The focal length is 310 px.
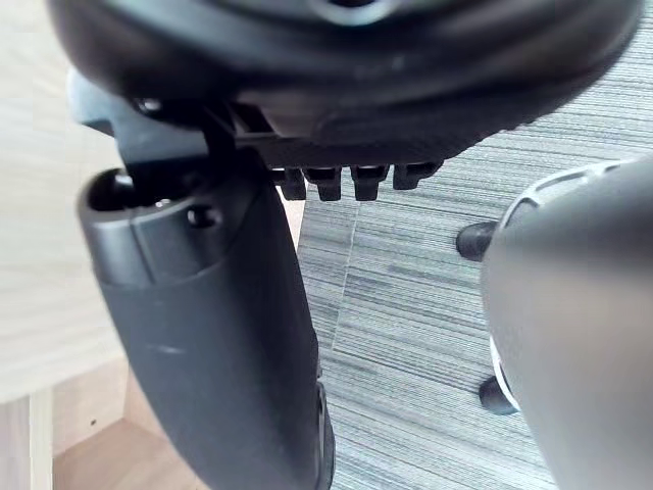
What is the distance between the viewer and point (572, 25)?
4.0cm

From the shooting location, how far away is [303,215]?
650 mm

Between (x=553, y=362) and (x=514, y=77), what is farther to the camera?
(x=553, y=362)

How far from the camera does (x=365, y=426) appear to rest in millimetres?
627

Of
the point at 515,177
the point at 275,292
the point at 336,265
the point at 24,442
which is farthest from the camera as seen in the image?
the point at 336,265

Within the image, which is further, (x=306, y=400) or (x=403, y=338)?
(x=403, y=338)

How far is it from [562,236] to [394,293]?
49.7 centimetres

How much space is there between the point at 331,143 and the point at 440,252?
54.7cm

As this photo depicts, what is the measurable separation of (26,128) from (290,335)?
0.225 meters

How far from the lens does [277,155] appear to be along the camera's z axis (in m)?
0.071

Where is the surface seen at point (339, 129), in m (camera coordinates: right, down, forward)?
(0.001, -0.021, 0.053)

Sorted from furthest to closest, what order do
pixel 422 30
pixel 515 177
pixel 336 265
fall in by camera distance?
pixel 336 265, pixel 515 177, pixel 422 30

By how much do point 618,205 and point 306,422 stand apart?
4.43 inches

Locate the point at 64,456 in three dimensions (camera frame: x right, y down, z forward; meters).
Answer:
(-0.500, 0.390, 0.562)

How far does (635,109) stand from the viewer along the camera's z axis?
0.471 meters

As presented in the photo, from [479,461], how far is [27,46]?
78.0cm

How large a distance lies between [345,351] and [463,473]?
1.004 feet

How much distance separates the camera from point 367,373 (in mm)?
621

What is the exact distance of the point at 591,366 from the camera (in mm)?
93

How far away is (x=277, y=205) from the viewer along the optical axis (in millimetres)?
67

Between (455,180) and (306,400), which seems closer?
(306,400)

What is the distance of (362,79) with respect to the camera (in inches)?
1.70

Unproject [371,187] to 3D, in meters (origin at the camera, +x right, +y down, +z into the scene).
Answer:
(0.015, -0.023, 0.116)
